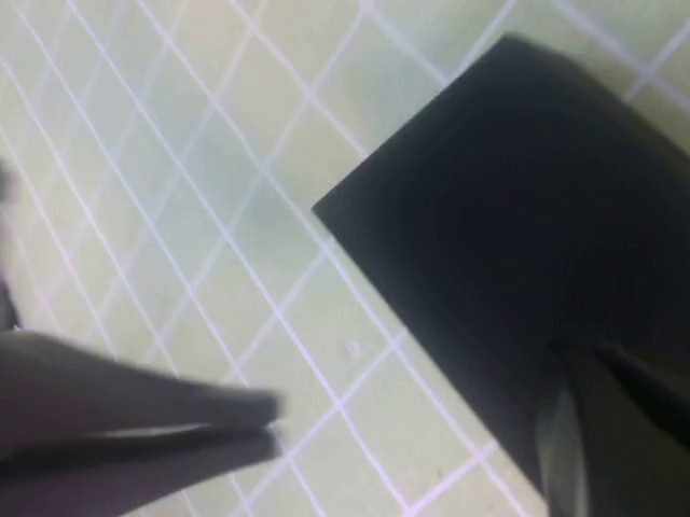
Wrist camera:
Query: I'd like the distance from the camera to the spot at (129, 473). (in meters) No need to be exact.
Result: about 0.17 meters
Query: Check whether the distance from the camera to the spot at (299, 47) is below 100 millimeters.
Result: no
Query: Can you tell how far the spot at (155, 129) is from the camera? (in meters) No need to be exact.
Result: about 0.37 meters
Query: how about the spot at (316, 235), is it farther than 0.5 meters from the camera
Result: no
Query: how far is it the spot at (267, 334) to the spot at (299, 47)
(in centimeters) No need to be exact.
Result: about 13 centimeters
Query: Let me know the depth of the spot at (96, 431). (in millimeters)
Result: about 165 millimeters
